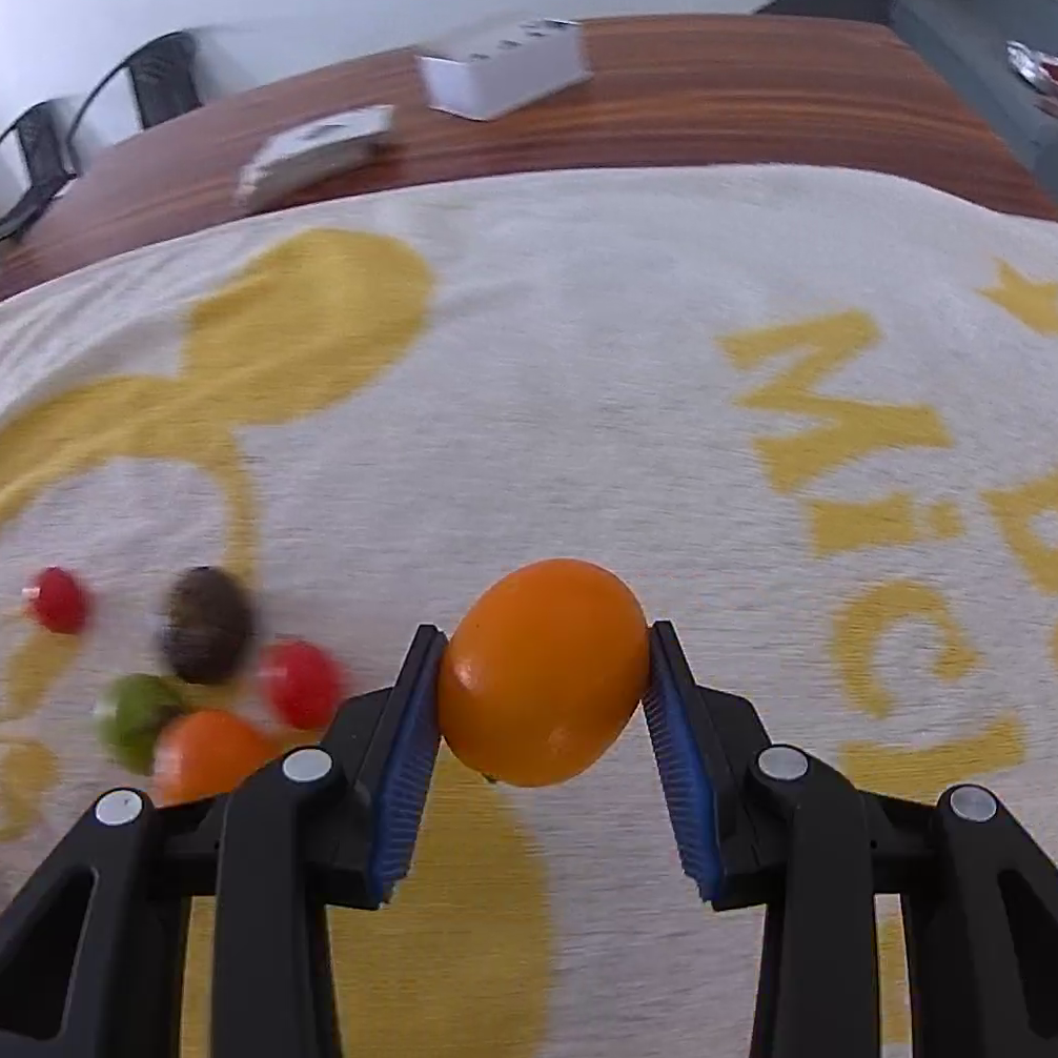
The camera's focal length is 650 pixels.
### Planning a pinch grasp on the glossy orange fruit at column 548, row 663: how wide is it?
About 0.033 metres, judging by the image.

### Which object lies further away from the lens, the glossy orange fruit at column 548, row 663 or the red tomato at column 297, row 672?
The red tomato is further away.

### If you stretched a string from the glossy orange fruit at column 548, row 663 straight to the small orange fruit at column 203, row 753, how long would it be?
Around 0.119 metres, point to point.

